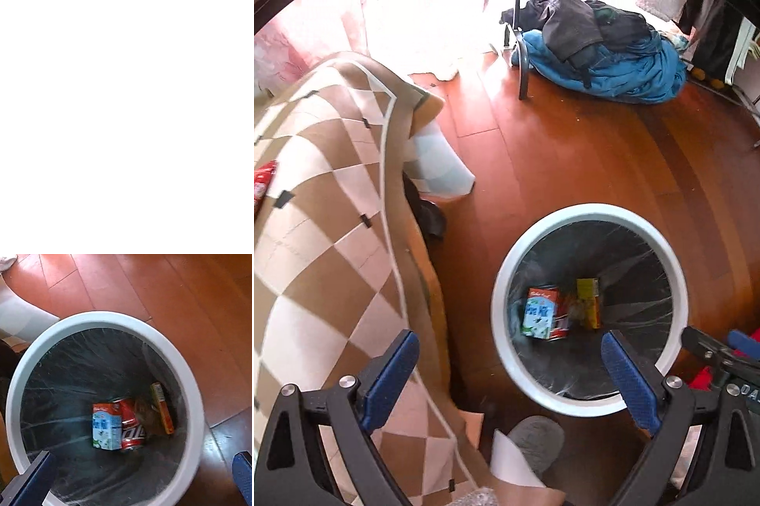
Any idea how far the spot at pixel 206,364 is from the red can at pixel 132,425?
21.2 cm.
Judging from the image, how far is the floor at pixel 231,291 from the white-and-blue carton at pixel 107,430?
44.3 cm.
how far the spot at pixel 103,357 from the yellow-and-orange box at pixel 162,407
15.1 cm.
What's the range from the camera to the bin at pixel 194,400?
18.1 cm.
Next, the distance between the bin at pixel 194,400 and the spot at pixel 150,257.
51.6 cm.
For this image, determine the depth of the yellow-and-orange box at pixel 162,407.
38.6 cm.
